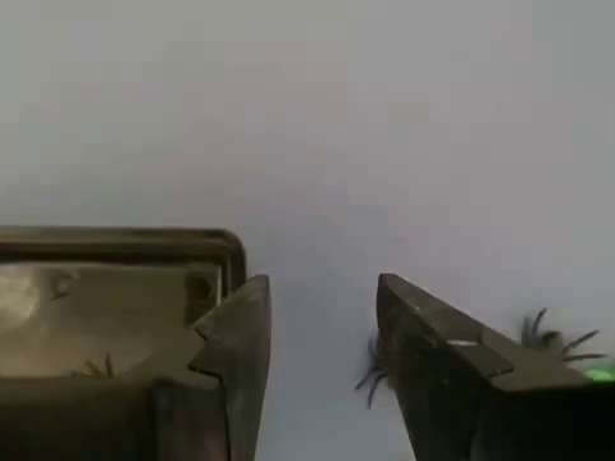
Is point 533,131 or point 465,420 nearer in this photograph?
point 465,420

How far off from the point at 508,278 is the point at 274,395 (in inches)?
3.86

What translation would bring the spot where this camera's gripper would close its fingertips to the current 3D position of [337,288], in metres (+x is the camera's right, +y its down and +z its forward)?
(0.007, 0.004, 0.049)

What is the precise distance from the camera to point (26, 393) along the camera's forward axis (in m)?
0.034

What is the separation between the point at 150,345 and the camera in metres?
0.157

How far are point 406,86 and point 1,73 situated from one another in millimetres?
159

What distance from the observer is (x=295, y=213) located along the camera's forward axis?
0.159 metres

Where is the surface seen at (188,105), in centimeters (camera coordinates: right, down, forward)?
(-4.6, -4.8, 15.8)

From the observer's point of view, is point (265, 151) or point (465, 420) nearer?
point (465, 420)

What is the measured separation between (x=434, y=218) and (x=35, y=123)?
6.30 inches

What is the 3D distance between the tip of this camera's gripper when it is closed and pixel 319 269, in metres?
0.049

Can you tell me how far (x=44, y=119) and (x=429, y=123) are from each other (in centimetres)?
15.0

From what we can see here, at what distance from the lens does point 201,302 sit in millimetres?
157

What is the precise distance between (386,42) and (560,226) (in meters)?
0.094

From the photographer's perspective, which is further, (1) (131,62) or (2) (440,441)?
(1) (131,62)

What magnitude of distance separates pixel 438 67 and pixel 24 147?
16.4 cm

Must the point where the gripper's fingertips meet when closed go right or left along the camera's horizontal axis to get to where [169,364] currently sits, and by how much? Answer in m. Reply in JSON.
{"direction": "left", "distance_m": 0.025}

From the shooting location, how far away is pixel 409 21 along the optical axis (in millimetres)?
158

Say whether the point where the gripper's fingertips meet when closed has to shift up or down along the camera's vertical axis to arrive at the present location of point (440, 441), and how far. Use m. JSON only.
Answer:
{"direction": "down", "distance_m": 0.019}

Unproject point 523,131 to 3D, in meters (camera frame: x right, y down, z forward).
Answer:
(0.080, -0.037, 0.158)

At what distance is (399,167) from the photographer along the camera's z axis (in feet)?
0.520

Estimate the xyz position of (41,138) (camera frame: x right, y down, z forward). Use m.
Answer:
(-0.105, -0.036, 0.159)

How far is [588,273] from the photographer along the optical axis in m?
0.159

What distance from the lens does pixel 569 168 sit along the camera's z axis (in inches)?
6.24

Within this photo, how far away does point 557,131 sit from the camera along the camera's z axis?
0.519ft
